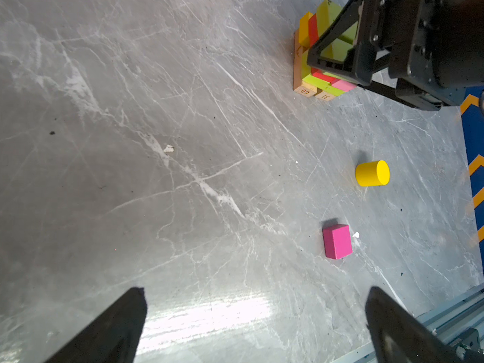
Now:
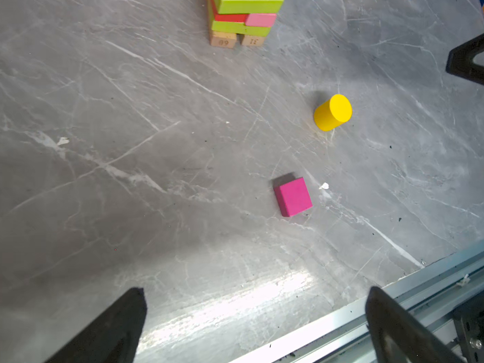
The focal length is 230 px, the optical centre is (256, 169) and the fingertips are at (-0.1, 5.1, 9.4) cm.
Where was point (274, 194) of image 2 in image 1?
[322, 235]
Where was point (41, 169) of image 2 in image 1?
[146, 172]
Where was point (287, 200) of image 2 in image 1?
[335, 245]
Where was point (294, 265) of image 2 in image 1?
[329, 304]
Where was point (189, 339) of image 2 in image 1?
out of view
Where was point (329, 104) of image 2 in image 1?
[376, 167]
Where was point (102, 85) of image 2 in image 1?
[208, 103]
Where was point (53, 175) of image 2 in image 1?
[155, 181]
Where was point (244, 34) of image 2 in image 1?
[322, 90]
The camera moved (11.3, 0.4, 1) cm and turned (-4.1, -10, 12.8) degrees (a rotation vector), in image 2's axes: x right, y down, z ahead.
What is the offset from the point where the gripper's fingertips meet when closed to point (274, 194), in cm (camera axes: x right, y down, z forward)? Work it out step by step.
Match in image 1: (322, 235)
Lens distortion: small
Without the rotation = (322, 235) rotated by (4.1, 10, -12.8) degrees = (379, 200)
Disparity in x = 379 − 274 = 105 px
Pixels from centre = 379 − 256 = 123 px
Depth = (focal length × move right − pixels from centre × move ahead) ÷ disparity = (230 × 11.3 − 123 × 1) ÷ 105 = (2599 − 123) ÷ 105 = 2476 ÷ 105 = 23.6 cm
Right of the camera ≈ 1.9 cm
Down from the camera ≈ 2.4 cm
From the fingertips = (right, down, depth) − fingertips = (1.9, 2.4, 23.6) − (-0.1, 5.1, 9.4) = (2.0, -2.7, 14.2) cm
Is that point where the fingertips would close? no
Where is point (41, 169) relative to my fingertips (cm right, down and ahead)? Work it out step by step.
Match in image 1: (146, 172)
Lens distortion: small
Without the rotation = (146, 172) rotated by (4.1, 10, -12.8) degrees = (193, 174)
Disparity in x = 193 − 41 = 152 px
Pixels from centre = 193 − 256 = -63 px
Depth = (focal length × move right − pixels from centre × move ahead) ÷ disparity = (230 × 11.3 − (-63) × 1) ÷ 152 = (2599 − (-63)) ÷ 152 = 2662 ÷ 152 = 17.5 cm
Right of the camera = (x − centre x) × depth ÷ focal length = (41 − 256) × 17.5 ÷ 230 = -16.4 cm
Down from the camera = (y − centre y) × depth ÷ focal length = (169 − 169) × 17.5 ÷ 230 = 0.0 cm
From the fingertips = (right, down, depth) − fingertips = (-16.4, 0.0, 17.5) − (-0.1, 5.1, 9.4) = (-16.3, -5.1, 8.1) cm
Is that point where the fingertips would close? no
